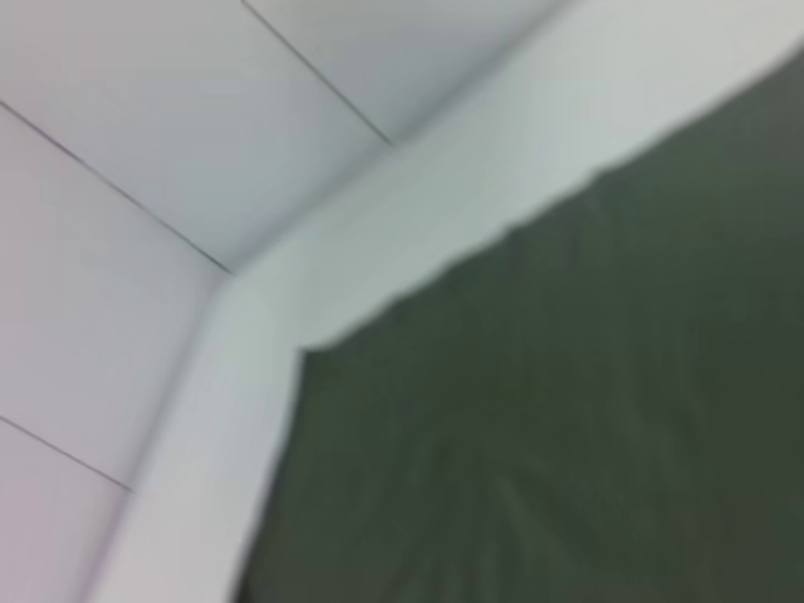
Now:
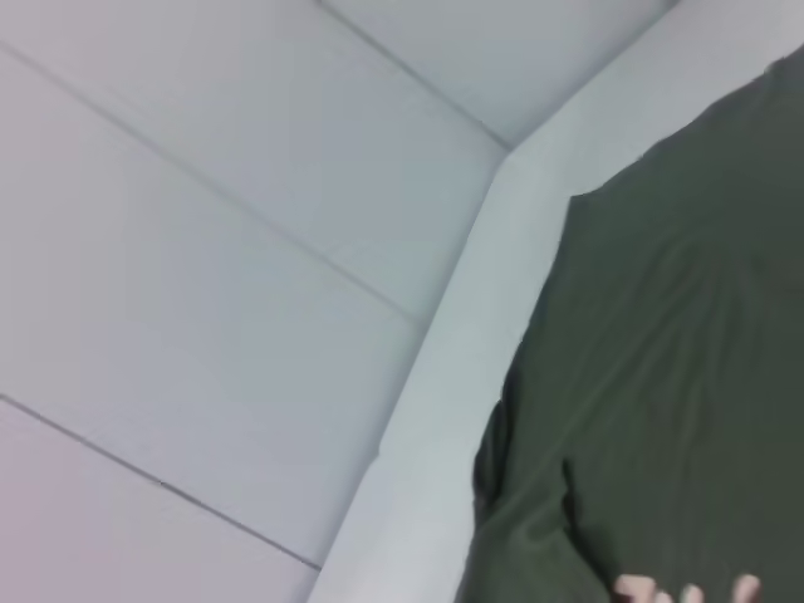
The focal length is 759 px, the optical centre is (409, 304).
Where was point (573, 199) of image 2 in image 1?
[306, 352]
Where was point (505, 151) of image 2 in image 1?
[225, 273]
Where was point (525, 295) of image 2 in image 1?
[248, 466]
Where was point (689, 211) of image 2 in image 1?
[438, 387]
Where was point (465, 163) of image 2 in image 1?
[179, 288]
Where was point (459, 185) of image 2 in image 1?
[171, 313]
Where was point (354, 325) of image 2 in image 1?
[24, 497]
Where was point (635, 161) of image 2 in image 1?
[372, 313]
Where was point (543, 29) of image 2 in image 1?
[269, 152]
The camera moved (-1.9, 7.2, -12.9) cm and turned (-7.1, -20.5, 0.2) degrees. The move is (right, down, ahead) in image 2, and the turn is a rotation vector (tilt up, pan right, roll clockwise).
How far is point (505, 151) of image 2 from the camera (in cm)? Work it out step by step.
In image 1: (225, 273)
Lens distortion: small
Without the rotation = (225, 273) rotated by (7.1, 20.5, -0.2) degrees = (500, 179)
Shift in y = 179 - 151 = 28 px
Pixels from centre = 179 - 304 = -125 px
Depth = (focal length * move down - pixels from centre * move ahead) / shift = (759 * 7.2 - (-125) * (-12.9)) / 28 = (5464.8 - 1612.5) / 28 = 3852.3 / 28 = 137.6 cm
